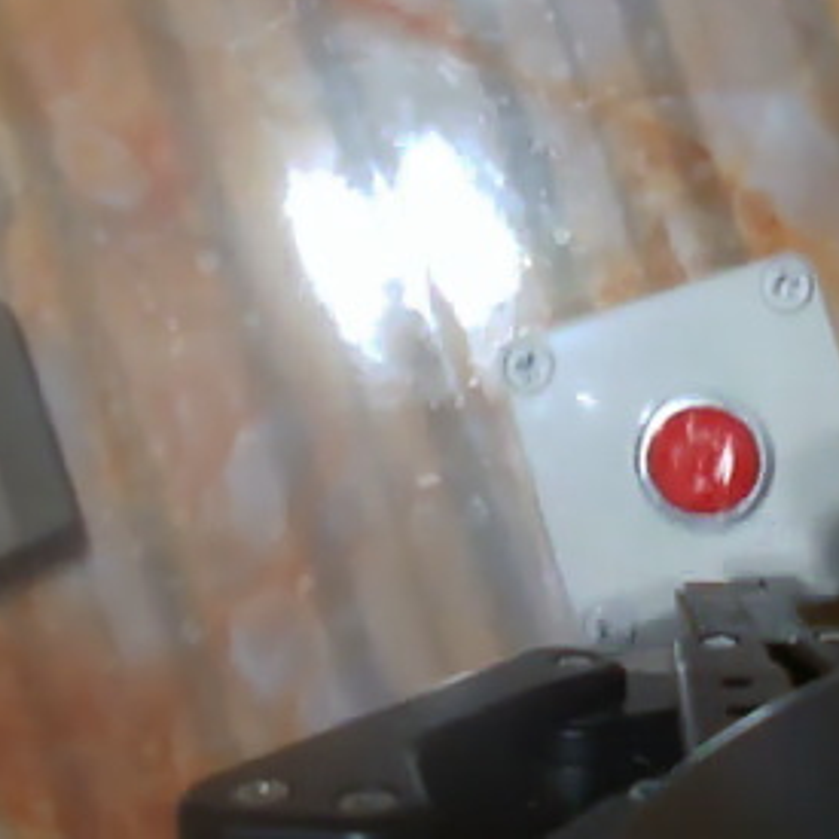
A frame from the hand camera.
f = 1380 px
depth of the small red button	293 millimetres
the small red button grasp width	24 millimetres
